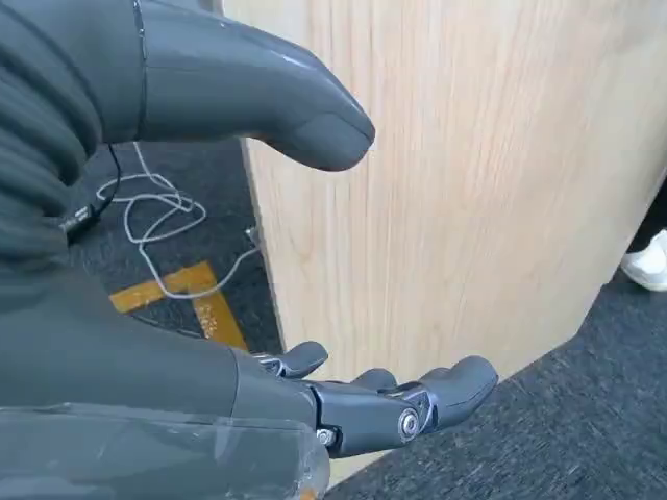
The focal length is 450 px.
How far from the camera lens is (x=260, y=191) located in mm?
321

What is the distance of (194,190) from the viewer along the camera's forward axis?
1352 millimetres

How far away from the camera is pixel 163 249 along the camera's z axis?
1.174 m

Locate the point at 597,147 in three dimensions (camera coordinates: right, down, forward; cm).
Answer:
(30.7, -12.0, 49.5)

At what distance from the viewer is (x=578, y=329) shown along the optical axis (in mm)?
904

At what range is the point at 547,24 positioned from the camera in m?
0.346

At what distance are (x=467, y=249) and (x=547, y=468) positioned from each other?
49.2 centimetres

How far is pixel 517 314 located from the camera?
0.681m

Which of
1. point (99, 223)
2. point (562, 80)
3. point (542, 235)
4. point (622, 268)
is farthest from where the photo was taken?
point (99, 223)

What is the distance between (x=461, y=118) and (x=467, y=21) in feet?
0.252

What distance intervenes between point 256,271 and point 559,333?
27.22 inches

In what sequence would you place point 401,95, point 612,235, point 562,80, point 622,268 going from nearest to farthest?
point 401,95 → point 562,80 → point 612,235 → point 622,268

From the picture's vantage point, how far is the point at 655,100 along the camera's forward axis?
1.613 ft

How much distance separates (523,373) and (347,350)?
0.530m

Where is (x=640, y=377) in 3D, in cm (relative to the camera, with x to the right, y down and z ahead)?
(62.0, 25.9, 84.9)

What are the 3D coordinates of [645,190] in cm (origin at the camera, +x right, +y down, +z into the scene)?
(46.8, -9.0, 63.2)

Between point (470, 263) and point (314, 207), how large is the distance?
24.6cm

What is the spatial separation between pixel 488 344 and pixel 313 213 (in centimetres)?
46.9

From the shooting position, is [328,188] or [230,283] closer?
[328,188]

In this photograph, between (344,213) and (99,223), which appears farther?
(99,223)

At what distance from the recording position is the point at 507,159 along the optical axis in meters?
0.431

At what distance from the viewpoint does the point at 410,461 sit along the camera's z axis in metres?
0.758

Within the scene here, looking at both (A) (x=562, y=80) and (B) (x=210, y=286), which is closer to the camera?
(A) (x=562, y=80)
